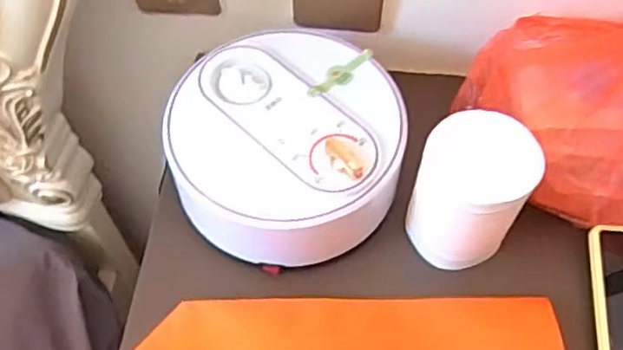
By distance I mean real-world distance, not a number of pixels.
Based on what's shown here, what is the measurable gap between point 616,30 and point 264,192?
1.048 ft

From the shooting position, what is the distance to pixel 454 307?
0.522 meters

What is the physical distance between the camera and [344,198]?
0.494 meters

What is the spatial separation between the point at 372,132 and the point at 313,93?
6.3cm

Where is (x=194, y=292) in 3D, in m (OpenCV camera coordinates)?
(-0.100, 0.101, 0.548)

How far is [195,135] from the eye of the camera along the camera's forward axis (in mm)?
519

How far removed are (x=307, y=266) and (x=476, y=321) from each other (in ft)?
0.483

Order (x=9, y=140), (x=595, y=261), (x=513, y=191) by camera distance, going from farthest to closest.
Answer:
(x=9, y=140) > (x=595, y=261) > (x=513, y=191)

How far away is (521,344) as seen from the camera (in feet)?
1.647

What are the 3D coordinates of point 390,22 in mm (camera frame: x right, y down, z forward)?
(76, -148, 620)

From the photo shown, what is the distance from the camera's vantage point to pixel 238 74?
54.8 cm

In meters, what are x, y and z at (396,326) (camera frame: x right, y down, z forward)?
(0.069, 0.123, 0.519)

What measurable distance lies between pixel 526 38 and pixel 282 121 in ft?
0.751

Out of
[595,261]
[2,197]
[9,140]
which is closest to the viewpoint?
[595,261]

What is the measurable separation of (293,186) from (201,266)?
12.0 centimetres

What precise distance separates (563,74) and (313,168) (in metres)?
0.226

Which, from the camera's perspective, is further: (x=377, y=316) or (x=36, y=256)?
(x=36, y=256)

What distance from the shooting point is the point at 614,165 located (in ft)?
1.656

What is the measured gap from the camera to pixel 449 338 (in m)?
0.512

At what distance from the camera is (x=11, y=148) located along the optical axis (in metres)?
0.651

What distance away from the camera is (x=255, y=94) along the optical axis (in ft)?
1.764

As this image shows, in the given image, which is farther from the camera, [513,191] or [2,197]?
[2,197]

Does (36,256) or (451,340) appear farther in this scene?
(36,256)
